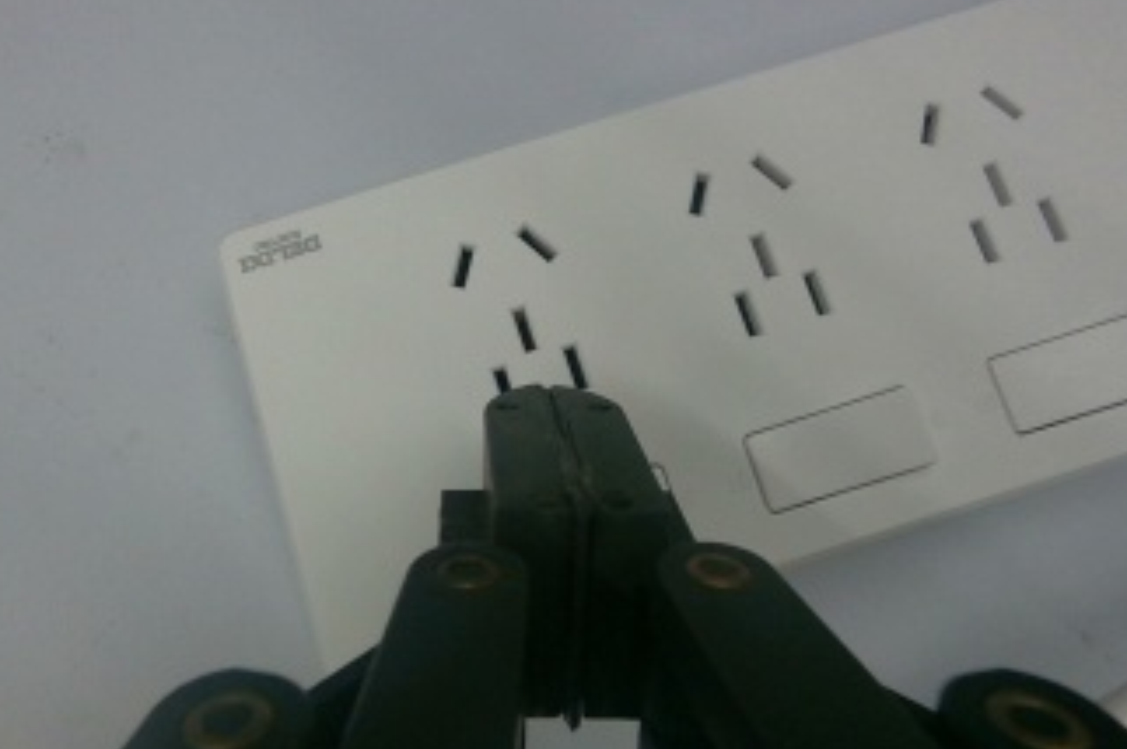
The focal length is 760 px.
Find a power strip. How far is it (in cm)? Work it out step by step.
Position in the image: (862, 257)
Edges: (701, 91), (837, 543)
Size in the image = sqrt((837 - 701)^2 + (543 - 91)^2) = 472 px
Real size: about 8.4 cm
Depth = focal length * real size / size in the image = 760 * 8.4 / 472 = 13.5 cm
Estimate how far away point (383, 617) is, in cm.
12.7
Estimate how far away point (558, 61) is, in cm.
16.9
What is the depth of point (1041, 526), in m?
0.149
